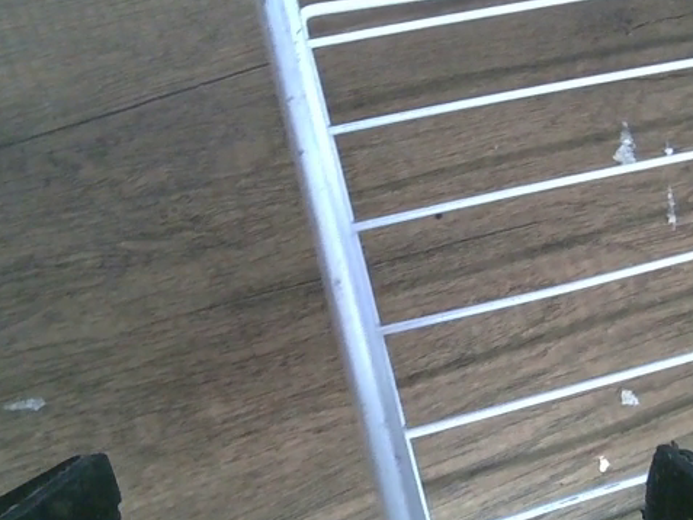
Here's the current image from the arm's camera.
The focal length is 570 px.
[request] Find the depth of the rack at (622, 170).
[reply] About 0.195m
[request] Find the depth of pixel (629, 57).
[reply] About 0.205m
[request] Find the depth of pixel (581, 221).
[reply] About 0.189m
